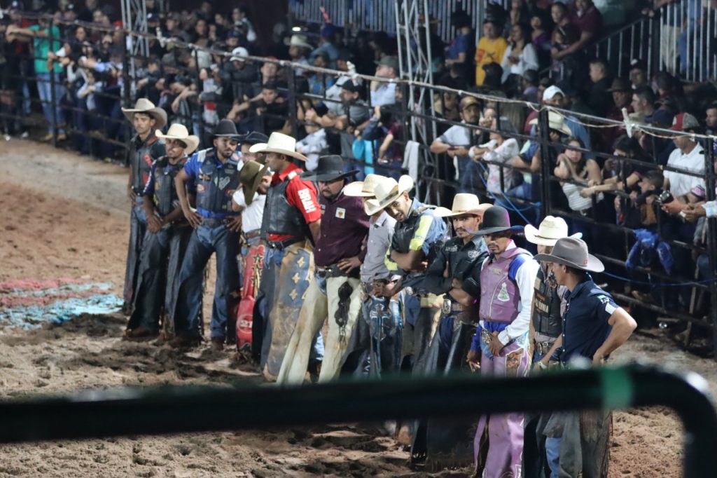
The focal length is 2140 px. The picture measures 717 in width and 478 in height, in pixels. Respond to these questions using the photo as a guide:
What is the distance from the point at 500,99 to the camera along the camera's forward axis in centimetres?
2050

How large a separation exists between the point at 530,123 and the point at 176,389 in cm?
2016

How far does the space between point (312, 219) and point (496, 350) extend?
15.5ft

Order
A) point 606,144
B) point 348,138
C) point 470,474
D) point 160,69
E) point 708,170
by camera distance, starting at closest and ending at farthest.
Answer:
point 470,474 → point 708,170 → point 606,144 → point 348,138 → point 160,69

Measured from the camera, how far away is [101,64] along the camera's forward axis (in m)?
33.7

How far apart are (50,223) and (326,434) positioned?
519 inches

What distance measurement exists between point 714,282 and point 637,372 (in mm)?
15757

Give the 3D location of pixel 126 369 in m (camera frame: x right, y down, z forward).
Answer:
(-2.01, 1.13, 18.50)

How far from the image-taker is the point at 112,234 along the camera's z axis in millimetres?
27469

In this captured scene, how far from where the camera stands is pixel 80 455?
14539 millimetres

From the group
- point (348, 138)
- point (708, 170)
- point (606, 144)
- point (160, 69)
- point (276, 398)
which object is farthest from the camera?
point (160, 69)

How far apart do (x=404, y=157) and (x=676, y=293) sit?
5.59 m

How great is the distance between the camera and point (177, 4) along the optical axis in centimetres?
4144

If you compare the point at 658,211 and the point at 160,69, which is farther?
the point at 160,69

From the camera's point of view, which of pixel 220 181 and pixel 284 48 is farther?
pixel 284 48

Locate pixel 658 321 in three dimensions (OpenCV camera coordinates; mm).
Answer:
(2767, 759, 19719)

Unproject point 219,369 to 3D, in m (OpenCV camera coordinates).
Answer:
(-1.21, 1.14, 18.62)

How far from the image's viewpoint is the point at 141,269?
809 inches

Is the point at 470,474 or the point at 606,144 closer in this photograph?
the point at 470,474

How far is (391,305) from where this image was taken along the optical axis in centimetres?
1527

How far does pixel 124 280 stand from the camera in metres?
23.9

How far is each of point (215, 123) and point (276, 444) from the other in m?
14.4

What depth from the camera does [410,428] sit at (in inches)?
590
